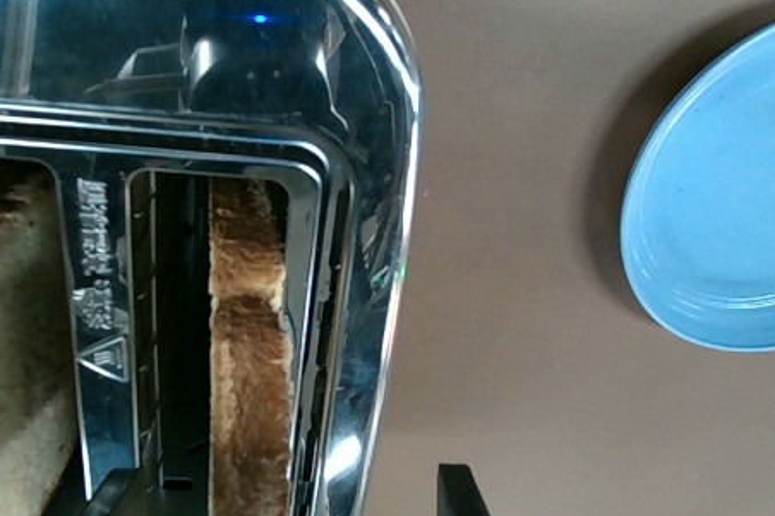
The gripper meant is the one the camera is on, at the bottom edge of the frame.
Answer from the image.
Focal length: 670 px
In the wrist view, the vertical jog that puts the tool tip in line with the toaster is 4 inches up.
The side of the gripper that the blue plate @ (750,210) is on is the right.
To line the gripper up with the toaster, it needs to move 1 inch left.
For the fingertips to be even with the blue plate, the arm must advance 8 inches.
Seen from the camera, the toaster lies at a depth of 5 inches.
